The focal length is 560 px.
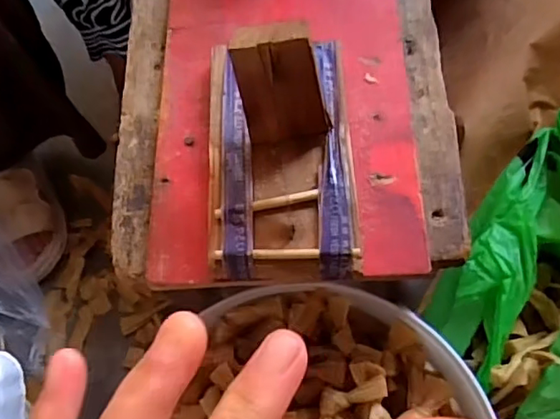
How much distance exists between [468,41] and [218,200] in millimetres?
489

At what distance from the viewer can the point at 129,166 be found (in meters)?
0.381

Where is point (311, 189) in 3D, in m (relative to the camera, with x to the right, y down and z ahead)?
(0.019, -0.012, 0.329)

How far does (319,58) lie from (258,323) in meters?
0.224

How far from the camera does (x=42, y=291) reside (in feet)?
2.534

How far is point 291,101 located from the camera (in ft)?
1.045

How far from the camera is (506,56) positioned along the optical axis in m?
0.624

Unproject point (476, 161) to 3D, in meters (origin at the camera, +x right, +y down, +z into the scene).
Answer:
(0.217, -0.053, 0.622)

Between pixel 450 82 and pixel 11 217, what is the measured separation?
0.593 meters

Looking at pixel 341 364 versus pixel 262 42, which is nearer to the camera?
pixel 262 42

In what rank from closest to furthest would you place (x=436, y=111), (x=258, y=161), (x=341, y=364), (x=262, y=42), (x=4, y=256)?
(x=262, y=42)
(x=258, y=161)
(x=436, y=111)
(x=341, y=364)
(x=4, y=256)

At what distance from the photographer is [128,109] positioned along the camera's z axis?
0.399 metres

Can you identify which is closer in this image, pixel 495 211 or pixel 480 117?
pixel 495 211

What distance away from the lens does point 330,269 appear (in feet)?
1.029

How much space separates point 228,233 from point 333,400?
0.187m

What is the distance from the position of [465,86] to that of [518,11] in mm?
106

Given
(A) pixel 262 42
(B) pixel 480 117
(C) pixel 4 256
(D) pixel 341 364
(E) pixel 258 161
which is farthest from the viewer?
(C) pixel 4 256

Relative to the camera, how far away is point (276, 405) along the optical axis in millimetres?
159

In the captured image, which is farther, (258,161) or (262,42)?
(258,161)

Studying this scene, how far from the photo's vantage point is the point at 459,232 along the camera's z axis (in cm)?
34.6

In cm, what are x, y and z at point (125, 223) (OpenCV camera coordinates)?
(-10.0, 0.9, 36.4)

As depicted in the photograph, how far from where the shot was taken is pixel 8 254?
74.2 cm

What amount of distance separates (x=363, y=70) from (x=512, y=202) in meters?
0.233
